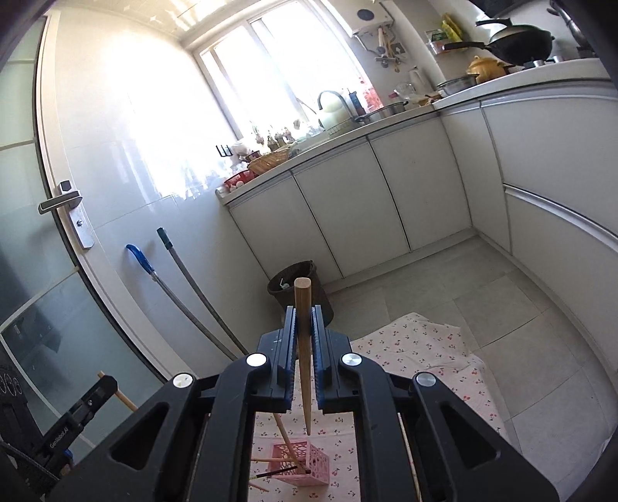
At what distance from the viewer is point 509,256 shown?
2.615 ft

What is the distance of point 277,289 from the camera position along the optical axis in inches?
46.04

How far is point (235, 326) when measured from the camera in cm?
93.0

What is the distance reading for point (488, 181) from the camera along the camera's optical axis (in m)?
0.729

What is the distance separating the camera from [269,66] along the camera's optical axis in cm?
140.3

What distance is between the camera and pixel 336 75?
134.9 cm

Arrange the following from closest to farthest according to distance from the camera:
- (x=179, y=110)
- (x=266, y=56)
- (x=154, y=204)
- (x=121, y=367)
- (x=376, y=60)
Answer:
1. (x=121, y=367)
2. (x=154, y=204)
3. (x=179, y=110)
4. (x=376, y=60)
5. (x=266, y=56)

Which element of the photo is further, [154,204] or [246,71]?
[246,71]

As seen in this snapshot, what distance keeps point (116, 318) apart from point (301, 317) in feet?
1.631

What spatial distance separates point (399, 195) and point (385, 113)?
0.464 m

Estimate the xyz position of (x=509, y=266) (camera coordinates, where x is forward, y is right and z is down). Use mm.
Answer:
(789, 940, 52)

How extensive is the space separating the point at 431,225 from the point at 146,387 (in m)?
1.332

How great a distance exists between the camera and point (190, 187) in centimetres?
97.8

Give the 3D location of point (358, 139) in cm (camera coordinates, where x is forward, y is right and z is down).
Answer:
(99.4, 24.8, -53.5)

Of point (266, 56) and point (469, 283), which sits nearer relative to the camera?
point (469, 283)

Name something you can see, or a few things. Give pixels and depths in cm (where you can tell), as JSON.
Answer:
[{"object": "pink basket", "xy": [301, 465]}, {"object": "cherry-print tablecloth", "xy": [417, 348], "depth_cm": 48.0}]

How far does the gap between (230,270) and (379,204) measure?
77.5cm

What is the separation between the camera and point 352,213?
1145mm
